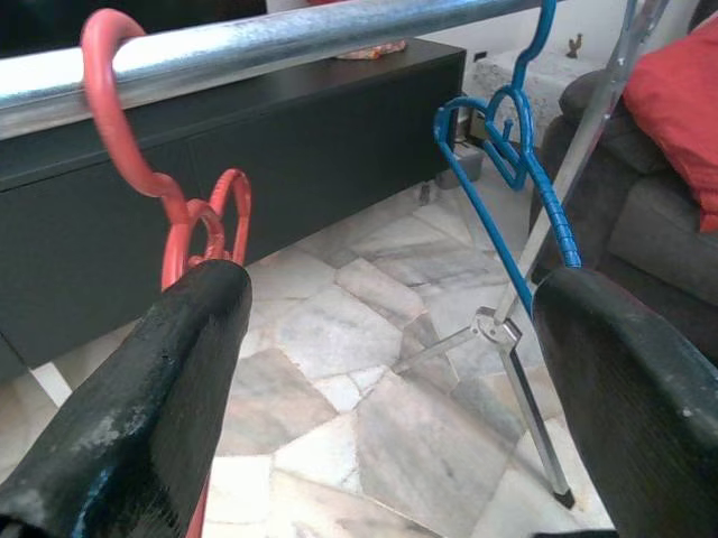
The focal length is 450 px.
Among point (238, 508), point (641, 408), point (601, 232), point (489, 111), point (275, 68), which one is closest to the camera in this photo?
point (641, 408)

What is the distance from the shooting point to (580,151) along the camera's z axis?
1.659 ft

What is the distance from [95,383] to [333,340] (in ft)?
3.376

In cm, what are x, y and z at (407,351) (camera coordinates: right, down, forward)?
(11.5, 18.9, 105.2)

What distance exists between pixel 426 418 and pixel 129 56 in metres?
0.891

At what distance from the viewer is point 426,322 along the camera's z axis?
3.681 ft

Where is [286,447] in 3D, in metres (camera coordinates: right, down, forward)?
(-0.141, 0.346, 0.876)

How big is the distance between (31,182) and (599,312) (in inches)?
29.56

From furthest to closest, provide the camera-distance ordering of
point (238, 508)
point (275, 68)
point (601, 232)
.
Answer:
point (601, 232), point (238, 508), point (275, 68)

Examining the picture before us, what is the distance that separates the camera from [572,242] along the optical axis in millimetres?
249

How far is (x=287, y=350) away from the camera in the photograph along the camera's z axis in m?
1.054

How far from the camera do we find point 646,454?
64 mm

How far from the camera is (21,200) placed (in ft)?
2.053

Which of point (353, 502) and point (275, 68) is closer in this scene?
point (275, 68)

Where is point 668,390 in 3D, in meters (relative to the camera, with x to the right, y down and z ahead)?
(0.042, 0.016, 0.060)

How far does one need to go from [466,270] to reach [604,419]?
48.16 inches

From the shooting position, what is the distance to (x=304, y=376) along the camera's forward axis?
1000mm

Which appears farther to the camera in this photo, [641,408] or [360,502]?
[360,502]

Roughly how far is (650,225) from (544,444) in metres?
0.488

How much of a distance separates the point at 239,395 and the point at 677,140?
0.974 metres

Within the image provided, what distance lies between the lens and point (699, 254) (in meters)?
0.849

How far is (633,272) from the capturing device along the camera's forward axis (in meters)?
0.977

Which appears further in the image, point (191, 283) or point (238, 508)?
point (238, 508)
